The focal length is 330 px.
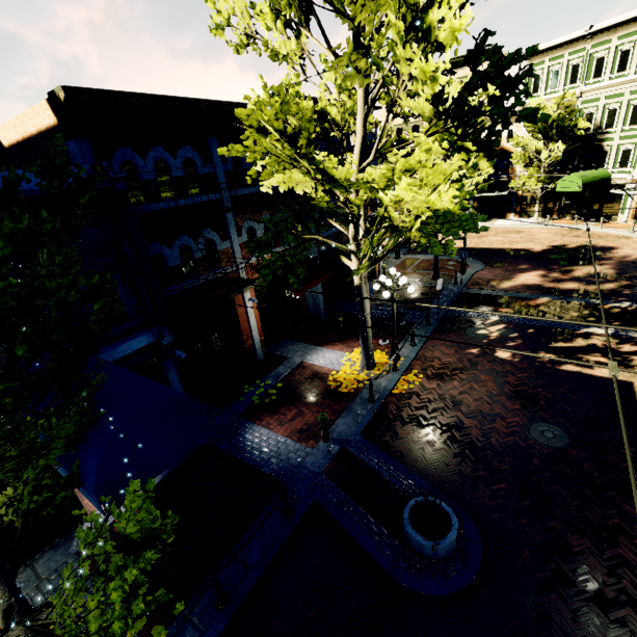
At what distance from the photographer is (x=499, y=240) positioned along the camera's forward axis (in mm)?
28009

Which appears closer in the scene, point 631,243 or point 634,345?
point 634,345

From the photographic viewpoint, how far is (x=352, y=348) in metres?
14.2

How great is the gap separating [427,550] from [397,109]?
1119 cm

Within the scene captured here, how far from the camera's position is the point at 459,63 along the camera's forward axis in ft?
21.1

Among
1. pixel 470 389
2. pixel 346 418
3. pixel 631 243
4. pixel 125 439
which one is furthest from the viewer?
pixel 631 243

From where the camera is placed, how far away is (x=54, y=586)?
6.71 meters

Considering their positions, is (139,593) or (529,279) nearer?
(139,593)

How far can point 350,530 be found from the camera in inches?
279

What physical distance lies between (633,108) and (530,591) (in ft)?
115

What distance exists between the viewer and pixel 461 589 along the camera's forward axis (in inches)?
234

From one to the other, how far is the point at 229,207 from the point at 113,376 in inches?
275

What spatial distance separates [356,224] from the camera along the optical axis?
30.3 ft

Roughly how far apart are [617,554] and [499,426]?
3529mm

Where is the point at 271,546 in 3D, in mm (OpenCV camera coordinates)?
(-994, 4844, 6977)

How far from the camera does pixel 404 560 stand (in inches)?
254

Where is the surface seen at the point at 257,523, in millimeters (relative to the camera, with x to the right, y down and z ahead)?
(-1398, 4677, 7491)

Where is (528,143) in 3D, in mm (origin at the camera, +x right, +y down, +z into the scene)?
(18426, -15281, 29654)

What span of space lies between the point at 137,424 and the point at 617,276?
76.9 feet

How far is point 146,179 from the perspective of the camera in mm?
9384

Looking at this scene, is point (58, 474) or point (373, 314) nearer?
point (58, 474)

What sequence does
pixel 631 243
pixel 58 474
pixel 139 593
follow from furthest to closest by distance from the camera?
pixel 631 243
pixel 58 474
pixel 139 593

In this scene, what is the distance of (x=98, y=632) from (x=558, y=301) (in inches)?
765
